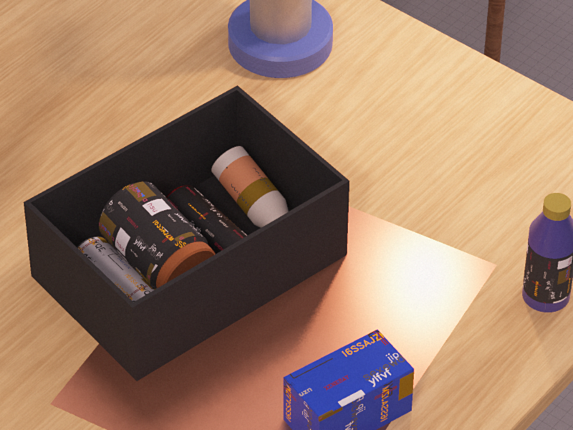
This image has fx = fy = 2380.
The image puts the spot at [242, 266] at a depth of two hundred sixty centimetres.
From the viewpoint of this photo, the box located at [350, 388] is two hundred fifty centimetres away.
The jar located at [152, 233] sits two hundred fifty-nine centimetres from the camera.
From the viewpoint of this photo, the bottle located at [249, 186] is two hundred seventy-two centimetres away.
